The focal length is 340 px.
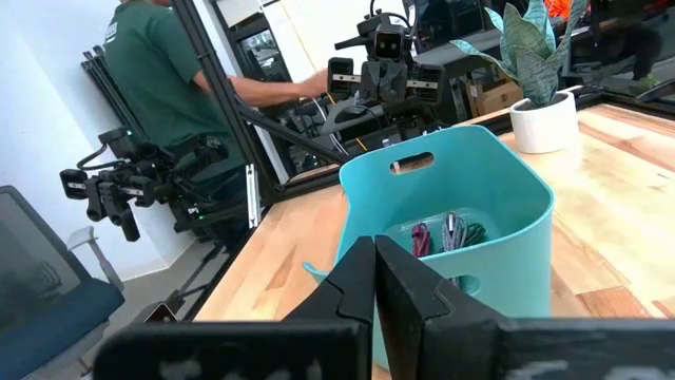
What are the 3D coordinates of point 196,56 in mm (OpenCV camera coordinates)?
(-307, -280, 708)

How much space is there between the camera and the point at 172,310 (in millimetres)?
462

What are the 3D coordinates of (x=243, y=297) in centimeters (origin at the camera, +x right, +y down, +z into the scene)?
(-14.4, 15.2, 48.6)

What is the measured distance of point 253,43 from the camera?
141.75 inches

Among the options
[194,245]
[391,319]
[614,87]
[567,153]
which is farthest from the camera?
[194,245]

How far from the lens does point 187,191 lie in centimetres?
86.4

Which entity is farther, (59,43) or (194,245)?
(194,245)

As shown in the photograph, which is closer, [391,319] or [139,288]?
[391,319]

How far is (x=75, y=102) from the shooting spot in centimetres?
256.4

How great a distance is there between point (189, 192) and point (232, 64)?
9.975ft

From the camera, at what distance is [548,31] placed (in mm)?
508

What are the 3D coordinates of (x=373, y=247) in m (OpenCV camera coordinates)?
(0.008, 0.016, 0.094)

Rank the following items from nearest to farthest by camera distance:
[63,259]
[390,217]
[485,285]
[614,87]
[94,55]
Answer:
1. [485,285]
2. [390,217]
3. [614,87]
4. [63,259]
5. [94,55]

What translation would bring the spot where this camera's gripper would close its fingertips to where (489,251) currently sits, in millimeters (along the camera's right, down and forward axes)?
(77, 18, 95)

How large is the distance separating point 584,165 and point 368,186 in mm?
309

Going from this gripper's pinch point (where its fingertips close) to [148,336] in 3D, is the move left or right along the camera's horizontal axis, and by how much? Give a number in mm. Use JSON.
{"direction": "left", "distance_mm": 30}

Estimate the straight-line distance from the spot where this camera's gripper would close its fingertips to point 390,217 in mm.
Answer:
377

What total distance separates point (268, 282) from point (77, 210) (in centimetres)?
296.4

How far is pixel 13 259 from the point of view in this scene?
1529 mm

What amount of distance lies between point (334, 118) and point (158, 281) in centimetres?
238.8

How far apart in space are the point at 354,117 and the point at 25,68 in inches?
105.23

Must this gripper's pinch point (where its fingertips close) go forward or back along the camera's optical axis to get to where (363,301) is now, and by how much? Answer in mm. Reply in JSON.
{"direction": "back", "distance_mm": 45}

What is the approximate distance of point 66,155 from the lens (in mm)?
2578

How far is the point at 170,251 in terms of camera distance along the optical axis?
3.072m

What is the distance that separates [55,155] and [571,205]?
3.285m

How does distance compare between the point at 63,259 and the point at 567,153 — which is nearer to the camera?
the point at 567,153

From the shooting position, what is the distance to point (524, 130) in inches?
22.11
